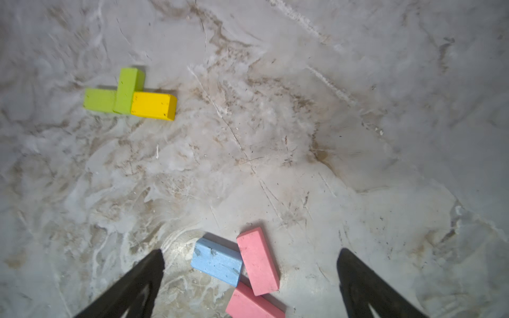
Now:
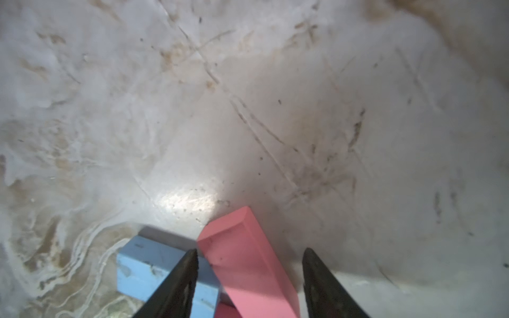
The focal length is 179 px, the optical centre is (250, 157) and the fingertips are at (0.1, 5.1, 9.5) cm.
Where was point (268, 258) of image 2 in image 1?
[268, 254]
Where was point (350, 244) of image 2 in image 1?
[304, 252]
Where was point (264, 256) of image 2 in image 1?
[266, 253]
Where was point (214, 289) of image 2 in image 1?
[240, 264]
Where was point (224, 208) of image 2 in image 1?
[248, 227]
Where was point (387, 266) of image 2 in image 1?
[322, 267]
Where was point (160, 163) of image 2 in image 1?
[224, 201]
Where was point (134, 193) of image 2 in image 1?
[208, 214]
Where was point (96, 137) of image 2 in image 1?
[198, 186]
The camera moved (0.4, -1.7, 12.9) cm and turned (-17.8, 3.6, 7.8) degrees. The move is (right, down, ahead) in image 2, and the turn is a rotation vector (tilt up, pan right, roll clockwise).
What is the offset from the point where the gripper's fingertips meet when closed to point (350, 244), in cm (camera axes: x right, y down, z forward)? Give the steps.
Match in image 1: (304, 252)
Lens distortion: small, but non-square pixels can throw off triangulation
Depth by eye ~ 9.1 cm
Right of the camera ~ 5.1 cm
Down from the camera ~ 4.1 cm
From the fingertips = (right, down, depth) - fingertips = (5.1, 4.1, 9.1) - (0.1, 5.1, 9.5) = (5.0, -1.0, -0.4) cm
Would closing now pinch that exact spot? no
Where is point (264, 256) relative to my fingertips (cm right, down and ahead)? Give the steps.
Match in image 1: (266, 253)
Lens distortion: small, but non-square pixels can throw off triangulation
Depth by eye ~ 8.5 cm
Right of the camera ~ 0.6 cm
Down from the camera ~ 4.4 cm
From the fingertips = (right, down, depth) - fingertips = (0.6, 4.4, 8.5) - (0.1, 5.1, 9.5) = (0.5, -0.7, -1.0) cm
Would closing now pinch that exact spot? maybe
